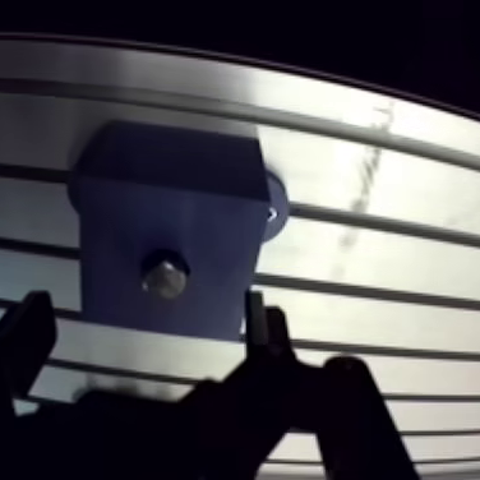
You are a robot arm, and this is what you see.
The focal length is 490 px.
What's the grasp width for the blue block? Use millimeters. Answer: roughly 73 mm
